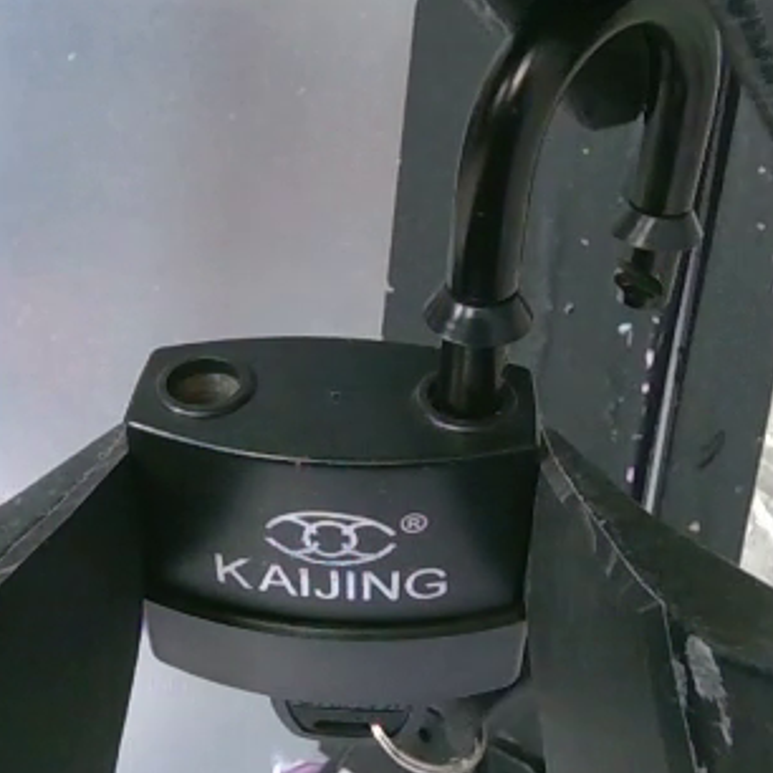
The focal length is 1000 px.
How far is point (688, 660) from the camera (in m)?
0.07
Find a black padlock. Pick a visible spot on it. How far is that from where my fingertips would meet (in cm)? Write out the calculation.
Where the fingertips would meet: pixel (334, 451), depth ≈ 14.9 cm
Black padlock: pixel (337, 529), depth ≈ 12.4 cm
Ahead = object depth - fingertip depth = 12.4 - 14.9 = -2.5 cm
Right of the fingertips ≈ 0.1 cm
Down from the fingertips ≈ 0.7 cm
Straight-line distance = √(ahead² + right² + down²) = √((-2.5)² + 0.1² + 0.7²) = 2.6 cm
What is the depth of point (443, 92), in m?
0.38
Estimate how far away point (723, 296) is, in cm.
32.2
